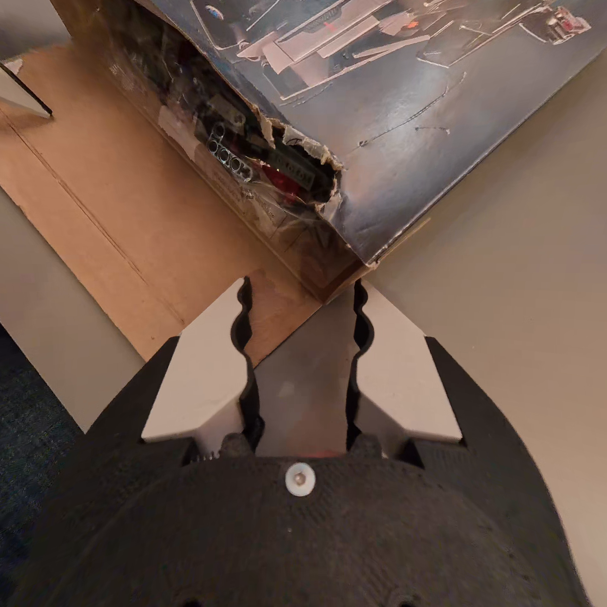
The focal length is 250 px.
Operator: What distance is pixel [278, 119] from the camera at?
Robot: 99 mm
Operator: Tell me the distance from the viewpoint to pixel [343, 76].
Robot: 108 mm
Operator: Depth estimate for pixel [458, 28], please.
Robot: 120 mm
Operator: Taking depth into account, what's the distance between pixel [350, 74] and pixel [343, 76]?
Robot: 3 mm
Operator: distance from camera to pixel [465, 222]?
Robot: 183 mm
